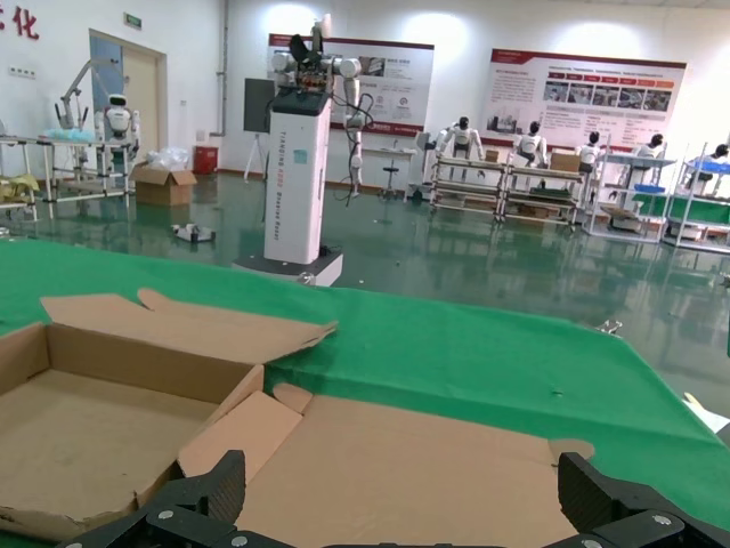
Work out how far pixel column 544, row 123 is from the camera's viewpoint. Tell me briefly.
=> Pixel column 544, row 123 sits about 630 centimetres away.
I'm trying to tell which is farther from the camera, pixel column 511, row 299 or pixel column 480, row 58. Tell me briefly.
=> My answer is pixel column 480, row 58.
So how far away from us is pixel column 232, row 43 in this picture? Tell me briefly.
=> Somewhere near 671 centimetres.
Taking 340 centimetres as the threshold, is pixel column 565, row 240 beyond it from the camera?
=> yes
